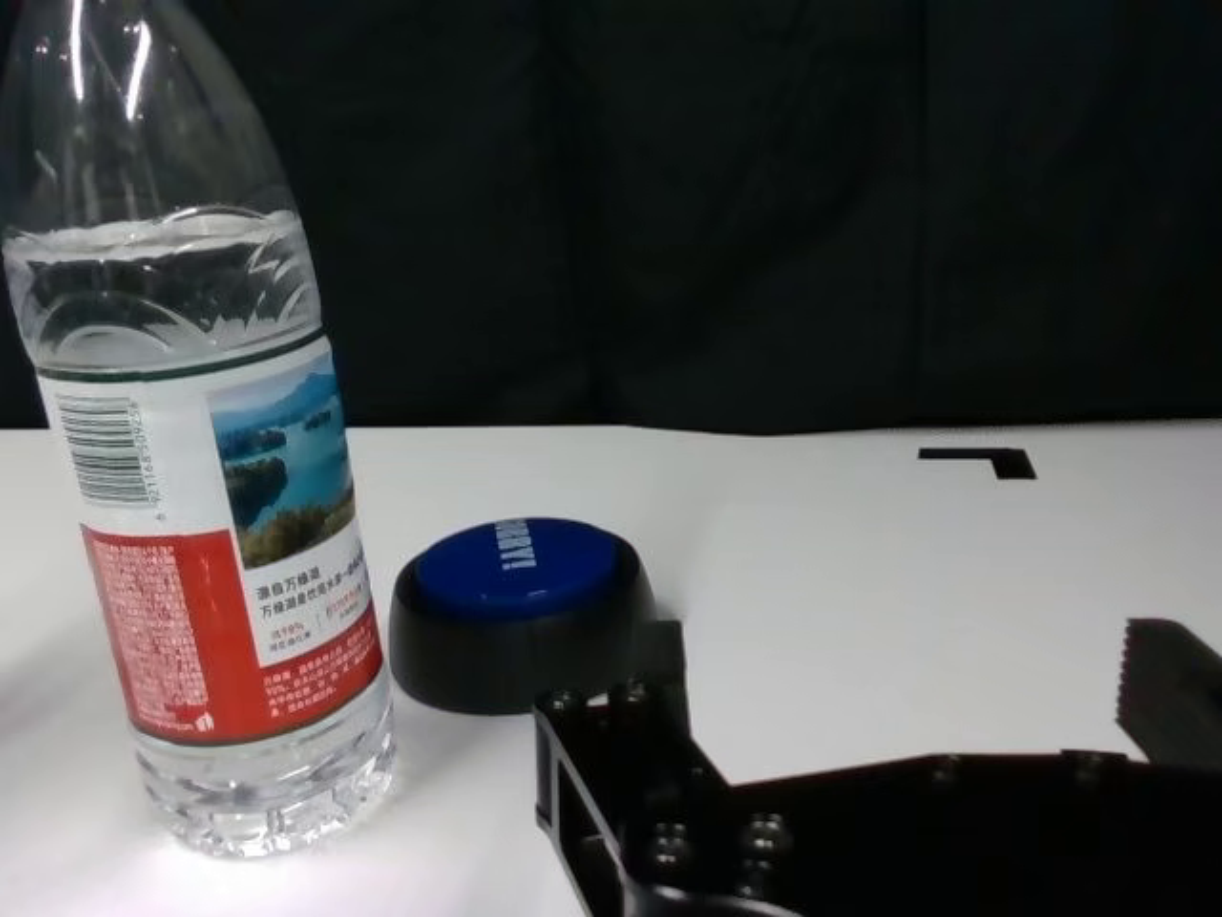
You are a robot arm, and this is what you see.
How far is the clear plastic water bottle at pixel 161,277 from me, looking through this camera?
approx. 23.6 centimeters
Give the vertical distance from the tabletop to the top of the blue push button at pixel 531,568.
approx. 3.9 centimeters
